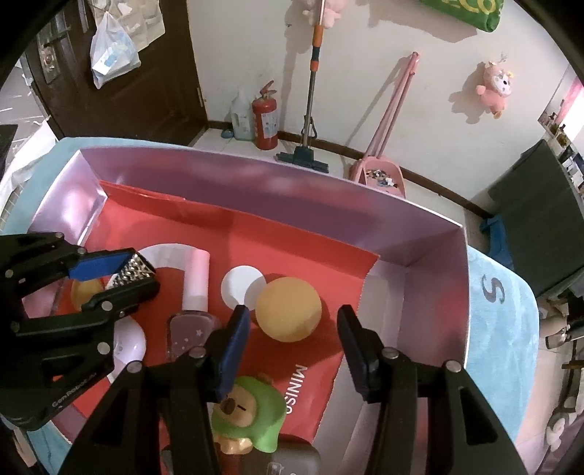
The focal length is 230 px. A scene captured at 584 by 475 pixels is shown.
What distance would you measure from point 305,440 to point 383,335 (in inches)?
3.52

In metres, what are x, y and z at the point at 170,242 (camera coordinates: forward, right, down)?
(0.157, -0.096, -0.009)

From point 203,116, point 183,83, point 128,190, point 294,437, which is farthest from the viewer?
point 203,116

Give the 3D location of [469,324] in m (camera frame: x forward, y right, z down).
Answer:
(0.076, 0.082, 0.033)

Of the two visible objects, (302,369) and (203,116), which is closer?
(302,369)

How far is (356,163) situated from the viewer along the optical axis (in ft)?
3.573

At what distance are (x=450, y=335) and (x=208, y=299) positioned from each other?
149mm

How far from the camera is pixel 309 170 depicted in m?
0.104

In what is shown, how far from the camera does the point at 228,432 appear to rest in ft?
0.266

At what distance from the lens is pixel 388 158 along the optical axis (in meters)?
1.078

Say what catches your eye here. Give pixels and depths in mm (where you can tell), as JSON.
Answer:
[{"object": "green bear toy", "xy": [248, 413], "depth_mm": 86}, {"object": "blue cloth", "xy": [504, 329]}, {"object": "box walls", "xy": [431, 278], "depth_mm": 119}, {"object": "yellow ball", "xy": [288, 309], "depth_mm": 125}]

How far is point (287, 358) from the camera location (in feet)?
0.425

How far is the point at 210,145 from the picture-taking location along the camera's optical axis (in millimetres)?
1188

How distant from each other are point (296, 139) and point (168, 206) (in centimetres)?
119.7

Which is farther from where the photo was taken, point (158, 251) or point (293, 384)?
point (158, 251)

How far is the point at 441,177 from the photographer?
3.360 feet

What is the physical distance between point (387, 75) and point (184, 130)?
110.2 cm

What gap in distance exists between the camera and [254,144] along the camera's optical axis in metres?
1.187
